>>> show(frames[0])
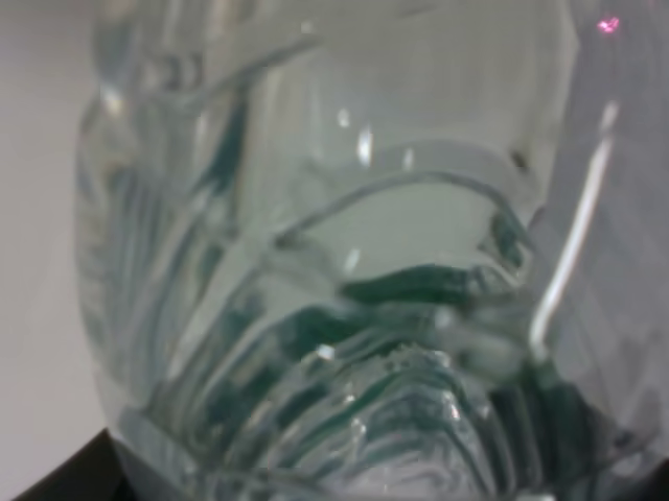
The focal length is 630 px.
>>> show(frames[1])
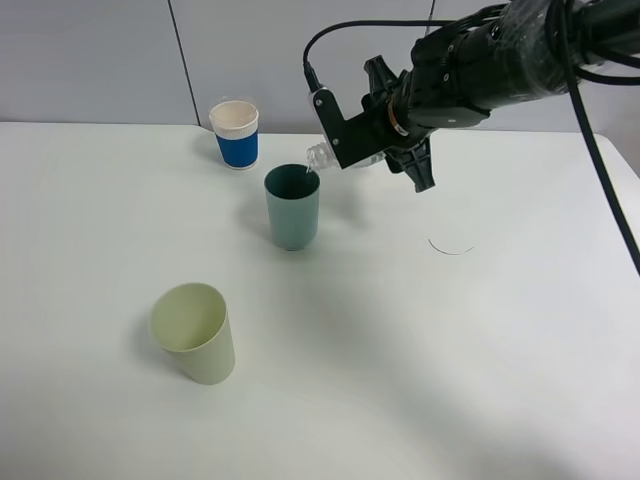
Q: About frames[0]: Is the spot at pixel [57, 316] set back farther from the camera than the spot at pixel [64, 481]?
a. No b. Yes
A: b. Yes
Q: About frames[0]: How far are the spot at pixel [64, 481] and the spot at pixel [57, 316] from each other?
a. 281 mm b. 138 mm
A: b. 138 mm
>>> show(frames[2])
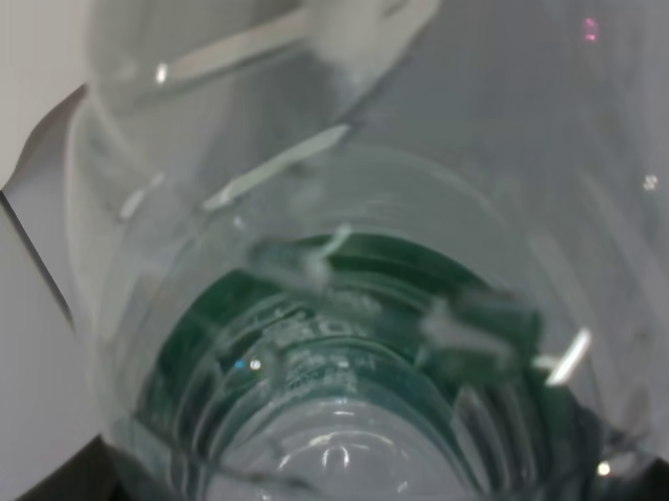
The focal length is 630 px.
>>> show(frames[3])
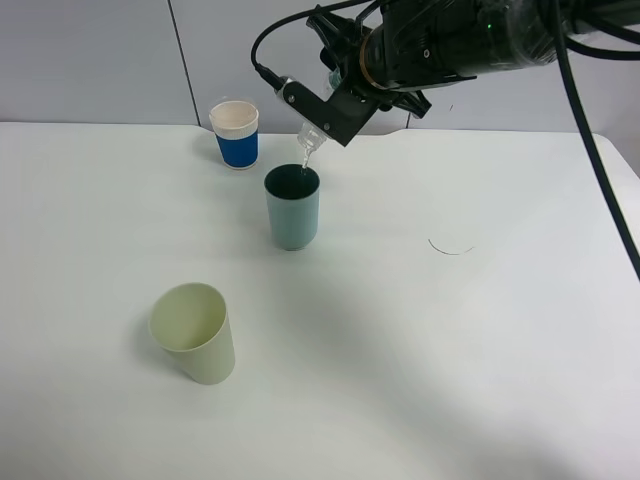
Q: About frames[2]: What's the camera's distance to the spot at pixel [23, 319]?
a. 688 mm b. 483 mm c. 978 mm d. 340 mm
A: d. 340 mm
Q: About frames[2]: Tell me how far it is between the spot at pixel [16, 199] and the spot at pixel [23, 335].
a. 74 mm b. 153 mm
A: a. 74 mm
